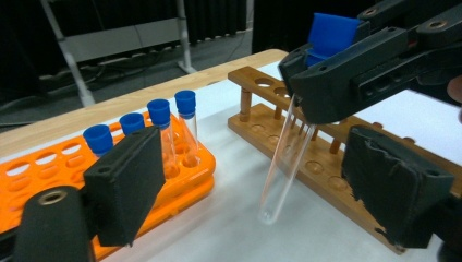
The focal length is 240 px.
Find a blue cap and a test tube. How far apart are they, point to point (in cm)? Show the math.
Blue cap: pixel (97, 133), depth ~ 15.8 cm
Test tube: pixel (159, 105), depth ~ 17.5 cm
Difference in the image plane ~ 4.2 cm
Depth difference = 17.5 - 15.8 = 1.7 cm
Distance = sqrt(difference in the image plane**2 + depth difference**2) = sqrt(4.2**2 + 1.7**2) = 4.5 cm
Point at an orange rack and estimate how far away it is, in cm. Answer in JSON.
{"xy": [53, 166], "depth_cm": 22.3}
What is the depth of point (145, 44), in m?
1.624
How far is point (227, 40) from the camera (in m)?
2.435
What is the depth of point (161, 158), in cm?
9.3
